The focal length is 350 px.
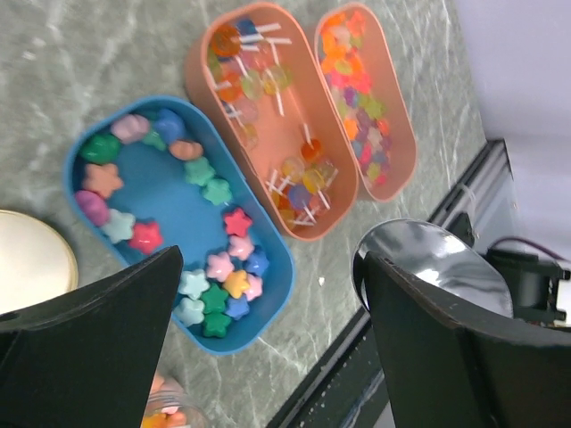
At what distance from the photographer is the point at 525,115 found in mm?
579

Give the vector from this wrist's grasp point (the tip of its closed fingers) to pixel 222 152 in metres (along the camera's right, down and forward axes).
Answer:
(-0.038, -0.063, 0.098)

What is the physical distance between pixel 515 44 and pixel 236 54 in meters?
0.487

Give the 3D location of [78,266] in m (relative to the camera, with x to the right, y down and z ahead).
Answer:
(-0.139, 0.034, 0.233)

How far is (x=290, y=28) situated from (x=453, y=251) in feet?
0.699

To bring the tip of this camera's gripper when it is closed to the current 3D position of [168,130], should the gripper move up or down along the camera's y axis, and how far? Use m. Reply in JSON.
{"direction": "up", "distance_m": 0.075}

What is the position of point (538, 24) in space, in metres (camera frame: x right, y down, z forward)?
(0.362, -0.273, 0.493)

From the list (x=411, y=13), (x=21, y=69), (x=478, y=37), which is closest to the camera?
(x=21, y=69)

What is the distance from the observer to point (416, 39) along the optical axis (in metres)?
0.450

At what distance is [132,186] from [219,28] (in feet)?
0.417

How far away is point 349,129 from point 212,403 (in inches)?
11.55

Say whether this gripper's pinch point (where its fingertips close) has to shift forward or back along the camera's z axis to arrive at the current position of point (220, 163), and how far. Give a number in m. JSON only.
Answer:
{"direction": "forward", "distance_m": 0.111}

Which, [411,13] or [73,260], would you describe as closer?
[73,260]

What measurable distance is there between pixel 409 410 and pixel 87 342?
0.278 feet

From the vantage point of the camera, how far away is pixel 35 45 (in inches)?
8.26

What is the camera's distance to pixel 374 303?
0.426 ft

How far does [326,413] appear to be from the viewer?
1.294 feet

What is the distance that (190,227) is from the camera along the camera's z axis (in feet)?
0.899

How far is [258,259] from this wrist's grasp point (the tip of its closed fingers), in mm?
155

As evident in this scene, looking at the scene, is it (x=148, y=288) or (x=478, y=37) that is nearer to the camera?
(x=148, y=288)

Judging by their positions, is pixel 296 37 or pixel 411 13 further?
pixel 411 13

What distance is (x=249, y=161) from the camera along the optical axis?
0.853ft

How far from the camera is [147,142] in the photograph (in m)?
0.244

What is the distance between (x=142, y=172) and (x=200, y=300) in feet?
0.349

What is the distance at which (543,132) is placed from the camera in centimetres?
57.8

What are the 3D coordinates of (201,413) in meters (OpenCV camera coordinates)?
(-0.064, 0.152, 0.267)

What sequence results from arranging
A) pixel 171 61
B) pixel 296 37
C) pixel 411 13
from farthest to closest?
pixel 411 13 → pixel 296 37 → pixel 171 61
